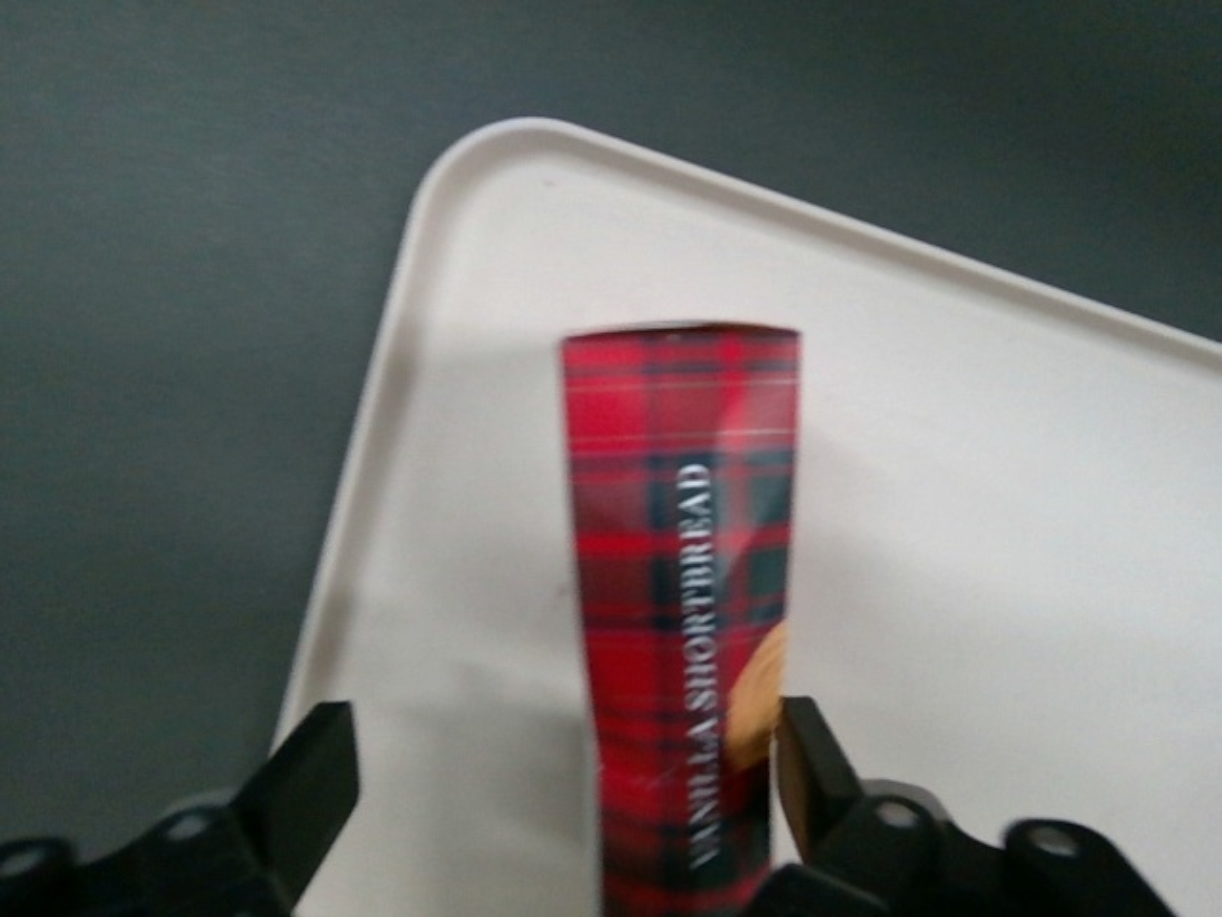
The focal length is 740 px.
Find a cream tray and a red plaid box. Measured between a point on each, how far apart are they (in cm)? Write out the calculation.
Cream tray: at (955, 478), depth ≈ 23.5 cm
Red plaid box: at (684, 574), depth ≈ 12.7 cm
Difference in the image plane ≈ 9.8 cm
Depth difference = 23.5 − 12.7 = 10.8 cm
Straight-line distance = √(difference in the image plane² + depth difference²) = √(9.8² + 10.8²) = 14.6 cm
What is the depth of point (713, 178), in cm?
21.3
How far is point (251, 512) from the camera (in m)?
0.218
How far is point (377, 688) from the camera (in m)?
0.225
